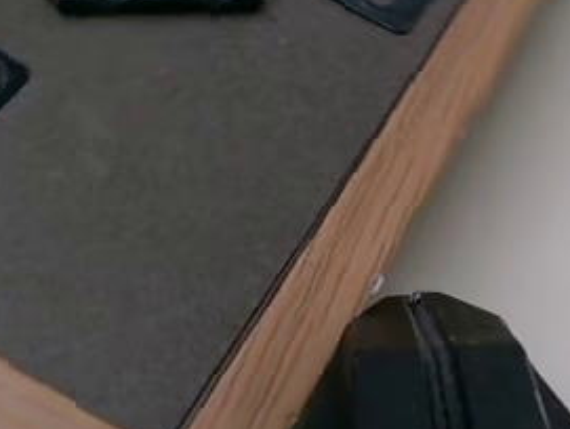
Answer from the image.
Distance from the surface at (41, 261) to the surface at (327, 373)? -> approximately 33 mm
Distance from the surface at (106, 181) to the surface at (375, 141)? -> approximately 33 mm
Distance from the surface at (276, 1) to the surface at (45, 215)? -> approximately 44 mm
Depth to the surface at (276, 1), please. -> approximately 115 mm
